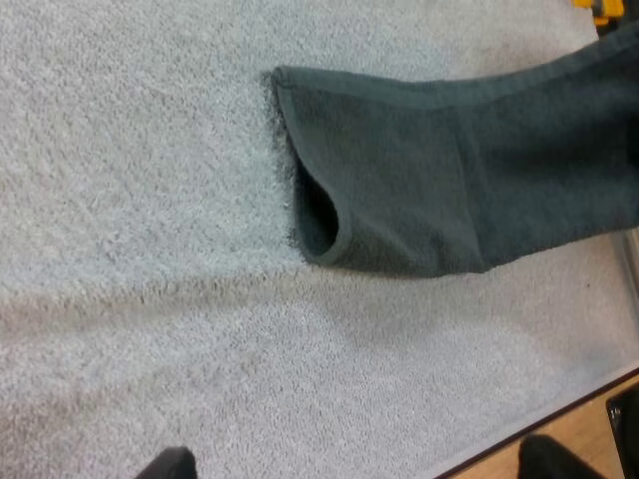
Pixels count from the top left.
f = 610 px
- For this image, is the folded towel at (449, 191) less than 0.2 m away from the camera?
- No.
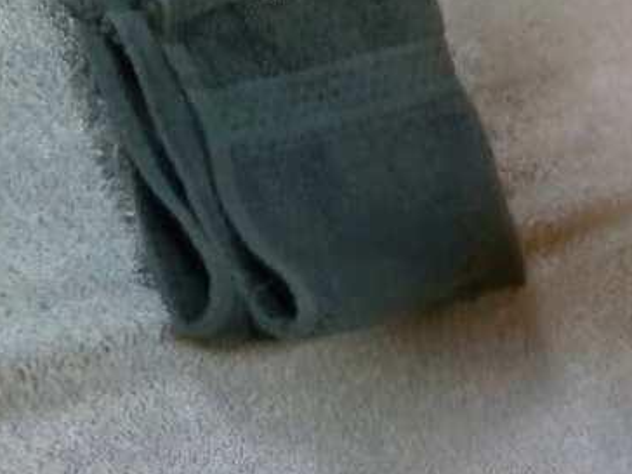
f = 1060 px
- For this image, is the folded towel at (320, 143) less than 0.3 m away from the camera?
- No.
